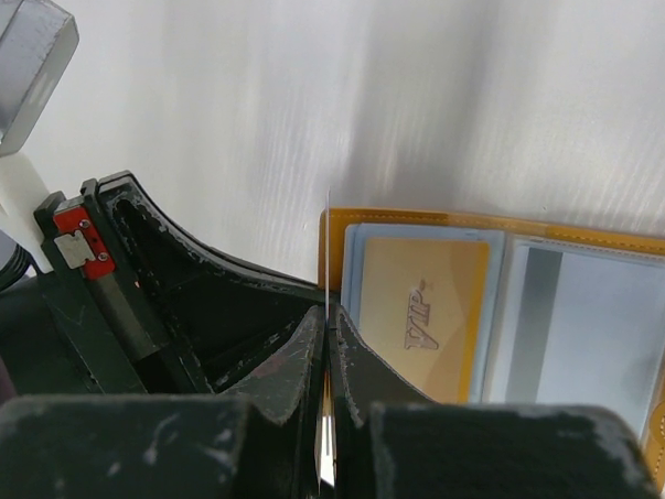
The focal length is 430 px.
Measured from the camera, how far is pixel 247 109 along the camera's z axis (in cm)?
25.7

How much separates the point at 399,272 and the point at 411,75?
0.092 meters

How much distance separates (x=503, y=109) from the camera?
0.591 ft

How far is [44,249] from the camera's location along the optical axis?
11.9 cm

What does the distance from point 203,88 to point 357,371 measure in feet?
0.790

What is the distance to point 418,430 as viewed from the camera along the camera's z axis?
0.032 meters

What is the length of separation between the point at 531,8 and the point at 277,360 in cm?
16.7

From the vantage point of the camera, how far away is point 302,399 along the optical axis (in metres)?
0.074

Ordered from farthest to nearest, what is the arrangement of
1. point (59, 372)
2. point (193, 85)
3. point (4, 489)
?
point (193, 85) > point (59, 372) > point (4, 489)

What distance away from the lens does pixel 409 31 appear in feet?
0.644

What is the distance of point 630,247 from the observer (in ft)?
0.535

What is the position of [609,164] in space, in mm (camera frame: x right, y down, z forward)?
(106, -33, 163)

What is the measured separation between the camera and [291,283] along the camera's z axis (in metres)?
0.178

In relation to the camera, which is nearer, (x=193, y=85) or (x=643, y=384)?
(x=643, y=384)

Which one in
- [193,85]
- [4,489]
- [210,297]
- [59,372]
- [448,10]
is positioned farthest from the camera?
[193,85]

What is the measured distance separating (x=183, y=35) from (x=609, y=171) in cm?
25.4

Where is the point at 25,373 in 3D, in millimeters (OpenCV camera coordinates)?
(-91, 37, 128)

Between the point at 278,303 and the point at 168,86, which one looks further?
the point at 168,86

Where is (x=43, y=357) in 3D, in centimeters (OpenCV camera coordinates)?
(-8.7, 3.3, 13.0)

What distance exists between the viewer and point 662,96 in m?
0.150

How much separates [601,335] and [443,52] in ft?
0.451

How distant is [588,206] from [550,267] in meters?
0.028
